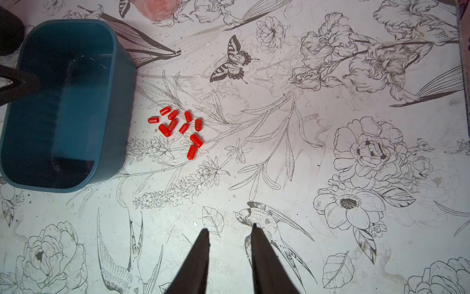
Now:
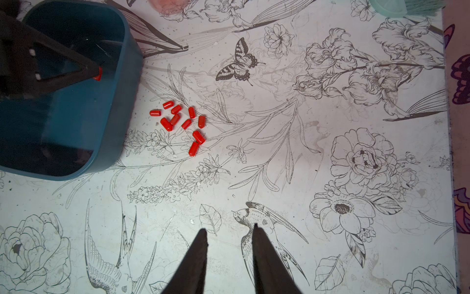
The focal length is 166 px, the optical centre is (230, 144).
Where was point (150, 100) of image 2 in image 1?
[148, 108]
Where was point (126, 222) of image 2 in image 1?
[133, 227]
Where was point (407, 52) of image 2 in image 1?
[414, 29]
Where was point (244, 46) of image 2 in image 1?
[236, 44]
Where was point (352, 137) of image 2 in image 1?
[355, 128]
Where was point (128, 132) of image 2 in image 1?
[129, 140]
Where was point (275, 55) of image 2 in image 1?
[268, 49]
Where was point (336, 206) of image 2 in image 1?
[342, 201]
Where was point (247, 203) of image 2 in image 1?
[248, 203]
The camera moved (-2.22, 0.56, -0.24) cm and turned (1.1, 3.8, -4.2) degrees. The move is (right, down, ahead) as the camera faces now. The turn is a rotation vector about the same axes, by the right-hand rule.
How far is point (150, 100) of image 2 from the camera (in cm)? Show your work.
In image 1: (148, 108)
Lens distortion: small
Corrected for the turn = (148, 108) rotated by (-1.1, -3.8, 4.2) degrees = (137, 104)
Parallax in x = 137 − 150 = -13 px
Pixels from centre = 137 − 230 = -93 px
Depth = (focal length × move right − pixels from centre × move ahead) ÷ parallax = (166 × (-2.22) − (-93) × (-0.24)) ÷ (-13) = (-368.52 − 22.32) ÷ (-13) = -390.84 ÷ (-13) = 30.1 cm
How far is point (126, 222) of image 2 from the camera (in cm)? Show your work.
In image 1: (133, 227)
Lens distortion: small, but non-square pixels can throw off triangulation
Depth ≈ 26.6 cm
